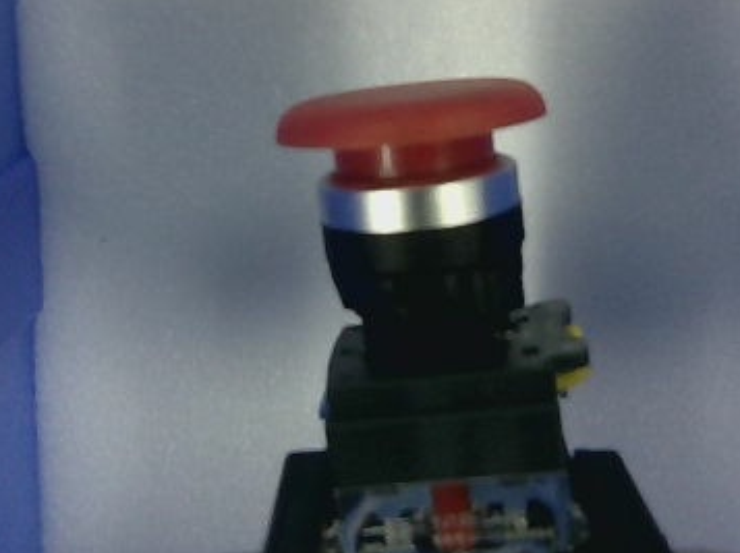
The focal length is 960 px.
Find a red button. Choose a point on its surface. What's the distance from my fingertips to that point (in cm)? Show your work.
Where the fingertips would meet: at (450, 506), depth ≈ 16.0 cm
Red button: at (405, 133), depth ≈ 13.6 cm
Forward = object depth − fingertip depth = 13.6 − 16.0 = -2.4 cm
Right of the fingertips ≈ -0.8 cm
Down from the fingertips ≈ -6.1 cm
Total distance = √(forward² + right² + down²) = √((-2.4)² + (-0.8)² + (-6.1)²) = 6.6 cm
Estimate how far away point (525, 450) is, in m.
0.133
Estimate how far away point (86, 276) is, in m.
0.198
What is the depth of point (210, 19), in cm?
18.8
